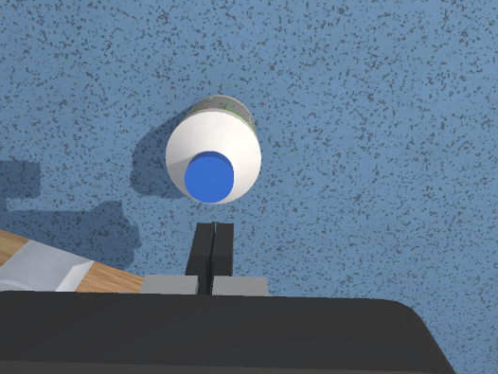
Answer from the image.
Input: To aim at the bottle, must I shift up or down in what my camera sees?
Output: up
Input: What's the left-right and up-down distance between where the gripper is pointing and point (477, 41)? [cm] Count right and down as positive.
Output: [+21.5, -7.4]
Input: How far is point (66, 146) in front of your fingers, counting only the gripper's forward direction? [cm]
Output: 20.7
